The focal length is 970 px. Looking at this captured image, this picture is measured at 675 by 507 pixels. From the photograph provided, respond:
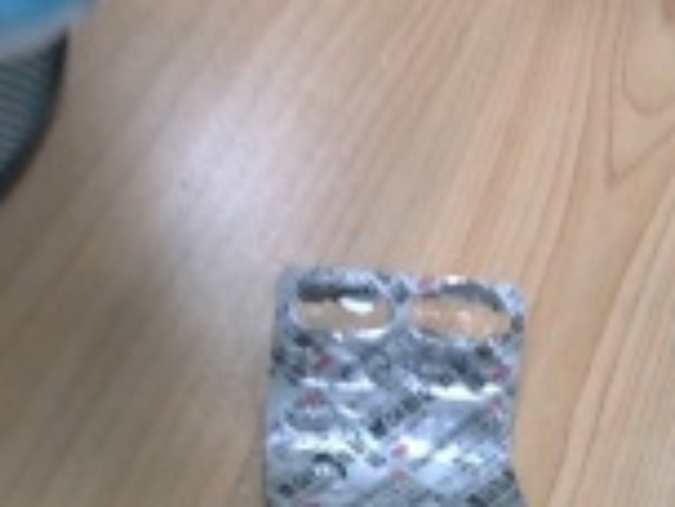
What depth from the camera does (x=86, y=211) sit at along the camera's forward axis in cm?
26.0

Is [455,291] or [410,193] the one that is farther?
[410,193]

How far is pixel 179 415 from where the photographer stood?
0.772 ft

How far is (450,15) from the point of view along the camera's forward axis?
0.32m

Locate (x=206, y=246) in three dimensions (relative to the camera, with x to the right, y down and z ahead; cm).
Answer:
(-3.6, -0.2, 26.0)

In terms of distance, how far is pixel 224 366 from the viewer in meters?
0.24

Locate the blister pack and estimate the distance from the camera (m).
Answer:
(406,438), 0.237 m

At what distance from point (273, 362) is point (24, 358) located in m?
0.06

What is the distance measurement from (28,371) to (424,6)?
0.17 meters

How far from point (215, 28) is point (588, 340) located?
0.14 metres

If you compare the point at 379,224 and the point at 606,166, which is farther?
the point at 606,166

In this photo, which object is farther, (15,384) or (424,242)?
(424,242)

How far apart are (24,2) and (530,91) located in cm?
21.4

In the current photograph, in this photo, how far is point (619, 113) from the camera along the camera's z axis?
0.30m

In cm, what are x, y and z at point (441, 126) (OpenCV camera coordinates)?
(2.9, -3.8, 29.3)

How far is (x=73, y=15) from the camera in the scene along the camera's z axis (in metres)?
0.12

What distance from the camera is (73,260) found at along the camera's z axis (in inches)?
9.91

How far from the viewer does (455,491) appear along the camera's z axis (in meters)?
0.23
